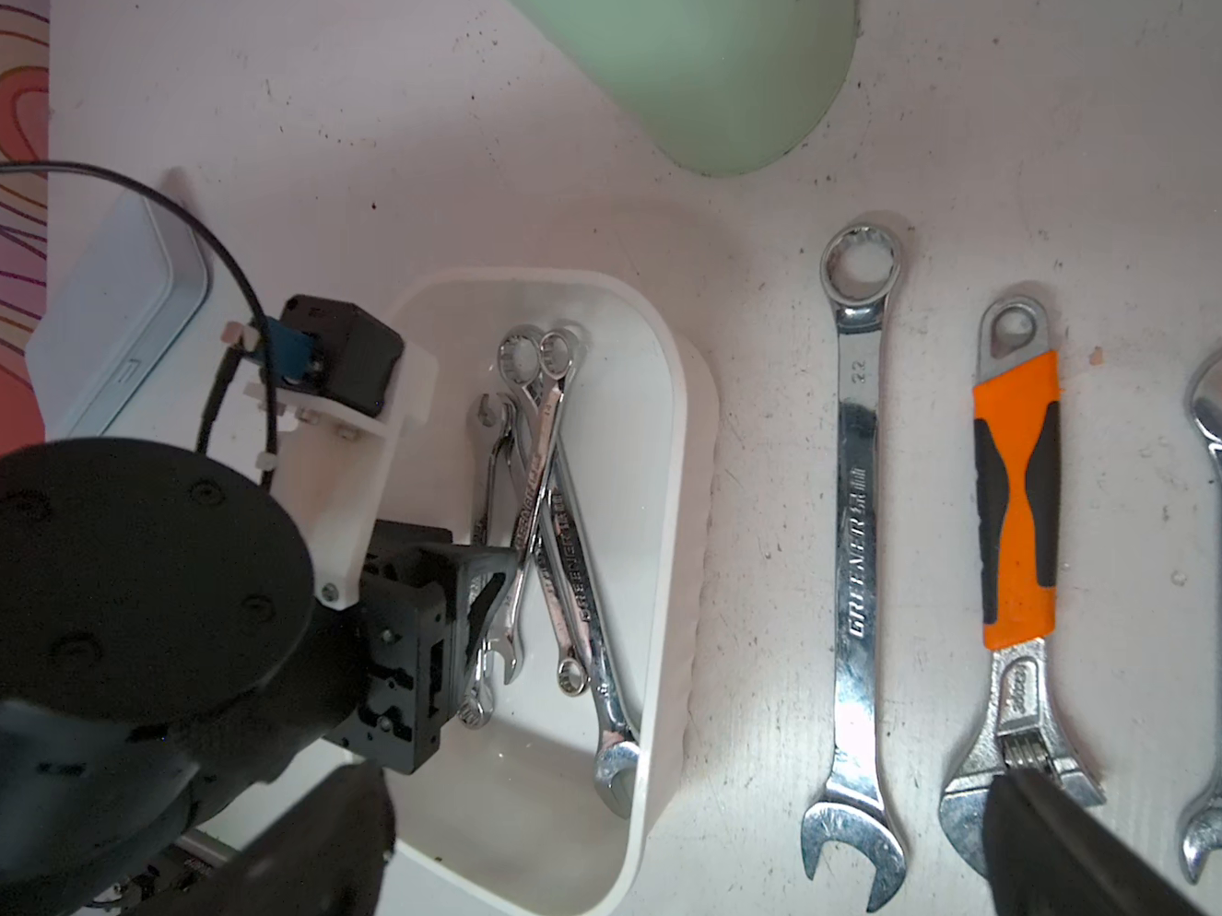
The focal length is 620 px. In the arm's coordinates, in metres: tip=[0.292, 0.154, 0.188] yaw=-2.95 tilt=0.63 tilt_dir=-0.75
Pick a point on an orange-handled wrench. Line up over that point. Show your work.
Orange-handled wrench: at (1020, 734)
Where the gripper would land: (874, 599)
Gap right in the image ≈ 0.053 m
Gap up in the image ≈ -0.043 m
Image right, in the arm's axes = (cos(yaw), sin(yaw)) = (cos(-2.95), sin(-2.95)) = (-0.982, -0.190)
Image up, in the arm's axes = (-sin(yaw), cos(yaw)) = (0.190, -0.982)
Move = gap right · image right + gap up · image up = 0.053 · (-0.982, -0.190) + (-0.043) · (0.190, -0.982) = (-0.060, 0.032) m
New position = tip + move = (0.292, 0.154) + (-0.060, 0.032) = (0.232, 0.186) m
Distance to move = √((-0.060)² + 0.032²) = 0.068 m
Lined up already (within 0.02 m)? 0.068 ≥ 0.02, so no
